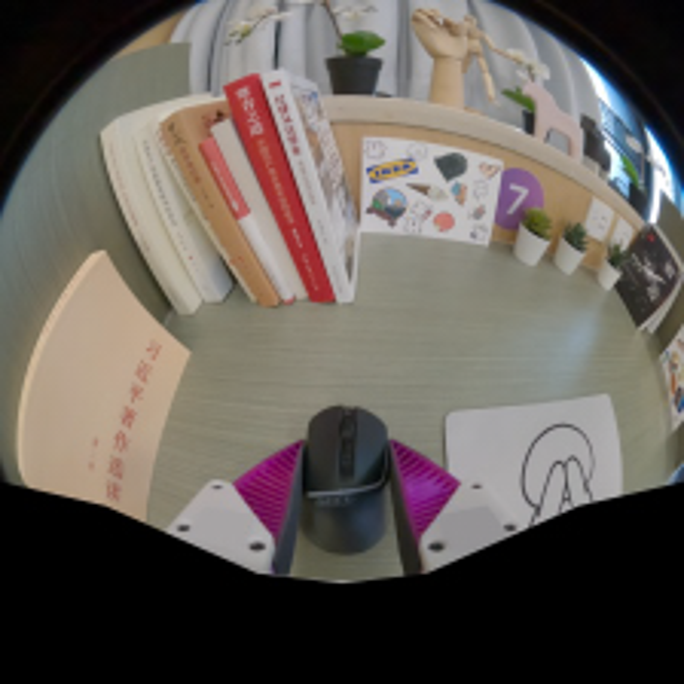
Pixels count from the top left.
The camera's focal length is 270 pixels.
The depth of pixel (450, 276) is 31.5cm.
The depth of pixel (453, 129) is 24.4cm.
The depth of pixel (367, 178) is 31.7cm.
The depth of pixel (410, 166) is 29.7cm.
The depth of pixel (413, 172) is 30.3cm.
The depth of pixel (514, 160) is 25.6cm.
